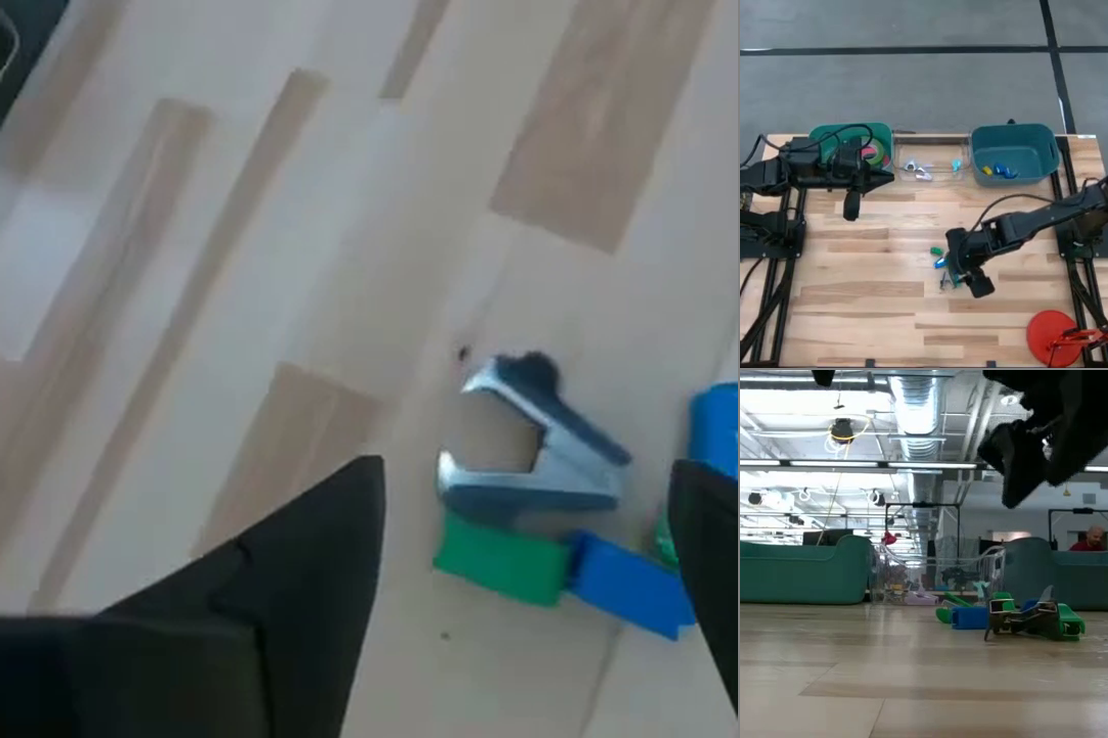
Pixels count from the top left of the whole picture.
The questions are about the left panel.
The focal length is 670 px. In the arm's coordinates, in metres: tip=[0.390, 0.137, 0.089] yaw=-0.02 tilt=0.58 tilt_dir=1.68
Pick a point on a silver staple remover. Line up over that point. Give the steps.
Silver staple remover: pixel (572, 472)
Where the gripper would land: (529, 499)
Offset right in the picture: about 0.013 m
Offset up in the picture: about 0.008 m
Picture right, in the arm's axes = (cos(yaw), sin(yaw)) = (cos(-0.02), sin(-0.02)) = (1.000, -0.020)
Picture up, in the arm's axes = (-sin(yaw), cos(yaw)) = (0.020, 1.000)
Move = offset right * picture right + offset up * picture up = 0.013 * (1.000, -0.020) + 0.008 * (0.020, 1.000) = (0.013, 0.008) m
Goal = tip + move = (0.390, 0.137) + (0.013, 0.008) = (0.403, 0.145) m
Distance to move = sqrt(0.013^2 + 0.008^2) = 0.015 m
Lined up to begin with (within 0.02 m)? 0.015 < 0.02, so yes
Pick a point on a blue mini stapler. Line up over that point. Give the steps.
Blue mini stapler: pixel (737, 443)
Where the gripper would land: (529, 499)
Offset right in the picture: about 0.060 m
Offset up in the picture: about 0.016 m
Picture right, in the arm's axes = (cos(yaw), sin(yaw)) = (cos(-0.02), sin(-0.02)) = (1.000, -0.020)
Picture up, in the arm's axes = (-sin(yaw), cos(yaw)) = (0.020, 1.000)
Move = offset right * picture right + offset up * picture up = 0.060 * (1.000, -0.020) + 0.016 * (0.020, 1.000) = (0.060, 0.015) m
Goal = tip + move = (0.390, 0.137) + (0.060, 0.015) = (0.450, 0.152) m
Distance to move = sqrt(0.060^2 + 0.015^2) = 0.062 m
Lined up to begin with (within 0.02 m)? 0.062 >= 0.02, so no
